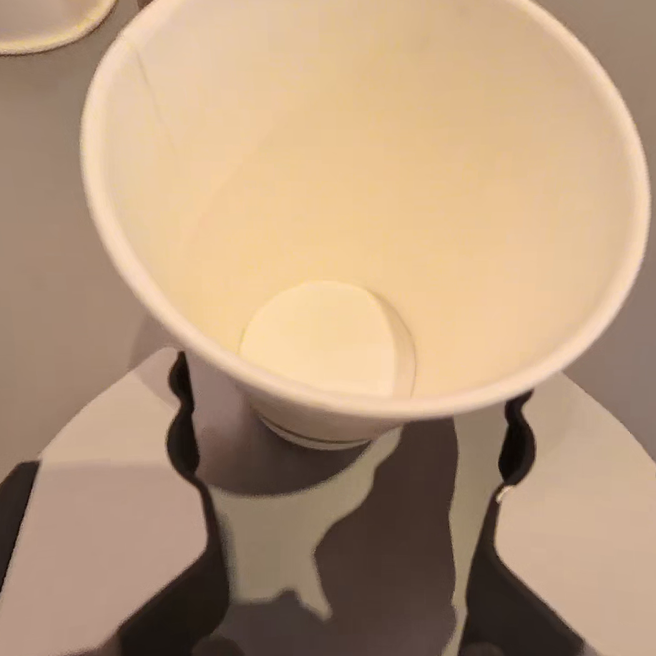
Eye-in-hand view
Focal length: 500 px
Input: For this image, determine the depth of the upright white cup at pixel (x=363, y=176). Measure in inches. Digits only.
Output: 5.3
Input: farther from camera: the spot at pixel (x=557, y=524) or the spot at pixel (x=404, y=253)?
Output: spot at pixel (x=404, y=253)
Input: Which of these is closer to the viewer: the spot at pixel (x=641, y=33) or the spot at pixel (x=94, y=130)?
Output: spot at pixel (x=94, y=130)
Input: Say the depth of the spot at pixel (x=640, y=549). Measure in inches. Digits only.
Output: 2.6
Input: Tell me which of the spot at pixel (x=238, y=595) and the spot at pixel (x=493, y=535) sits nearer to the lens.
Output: spot at pixel (x=493, y=535)
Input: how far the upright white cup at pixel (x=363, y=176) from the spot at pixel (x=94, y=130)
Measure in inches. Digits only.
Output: 2.7
